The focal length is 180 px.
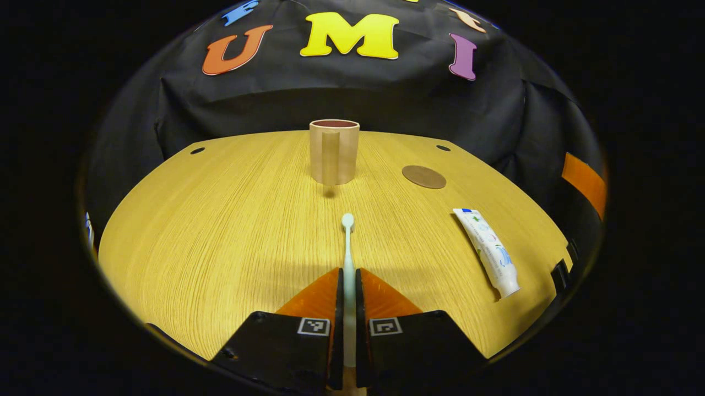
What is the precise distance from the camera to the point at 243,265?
0.143m

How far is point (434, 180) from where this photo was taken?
31.3 cm

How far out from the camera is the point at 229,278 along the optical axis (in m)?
0.127

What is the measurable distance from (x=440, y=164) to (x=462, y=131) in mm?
382

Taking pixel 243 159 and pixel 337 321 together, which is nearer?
pixel 337 321

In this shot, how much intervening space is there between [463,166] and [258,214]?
1.616 feet

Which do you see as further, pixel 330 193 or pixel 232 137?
pixel 232 137

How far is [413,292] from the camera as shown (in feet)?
0.445

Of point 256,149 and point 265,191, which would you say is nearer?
point 265,191

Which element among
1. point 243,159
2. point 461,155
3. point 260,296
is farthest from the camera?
point 461,155

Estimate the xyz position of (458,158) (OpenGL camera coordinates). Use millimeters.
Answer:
(336, 155, -459)

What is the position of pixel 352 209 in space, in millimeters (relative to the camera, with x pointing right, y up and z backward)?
(3, -11, -227)

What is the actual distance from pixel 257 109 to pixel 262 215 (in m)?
0.523

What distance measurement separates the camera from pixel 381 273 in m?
0.153

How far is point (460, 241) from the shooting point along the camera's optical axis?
188 millimetres

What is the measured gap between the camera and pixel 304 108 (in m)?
0.510

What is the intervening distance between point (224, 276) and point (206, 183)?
0.236m

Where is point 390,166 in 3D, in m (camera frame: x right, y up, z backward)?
(0.082, 0.084, -0.349)

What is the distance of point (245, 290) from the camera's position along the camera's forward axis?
122mm

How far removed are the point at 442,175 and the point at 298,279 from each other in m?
0.350

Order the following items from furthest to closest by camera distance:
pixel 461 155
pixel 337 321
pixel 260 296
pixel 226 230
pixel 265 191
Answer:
pixel 461 155
pixel 265 191
pixel 226 230
pixel 260 296
pixel 337 321

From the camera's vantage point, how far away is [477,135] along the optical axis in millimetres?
558

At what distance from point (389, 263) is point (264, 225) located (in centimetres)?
14.9
